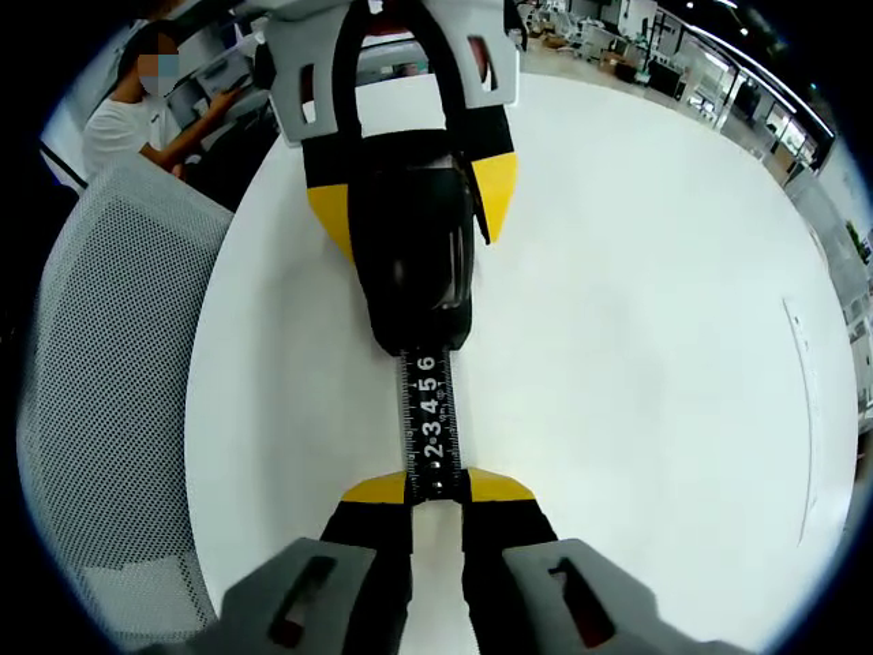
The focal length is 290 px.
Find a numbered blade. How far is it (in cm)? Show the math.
Pixel: (426, 369)
Endpoints: (404, 427), (455, 422)
Size in pixels = √((455 - 404)² + (427 - 422)²) = 51 px
True size ≈ 2.3 cm
Distance from the camera = focal length · true size / size in pixels = 290 · 2.3 / 51 = 13.1 cm
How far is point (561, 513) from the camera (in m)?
0.113
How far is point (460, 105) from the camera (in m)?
0.087
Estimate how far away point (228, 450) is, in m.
0.132
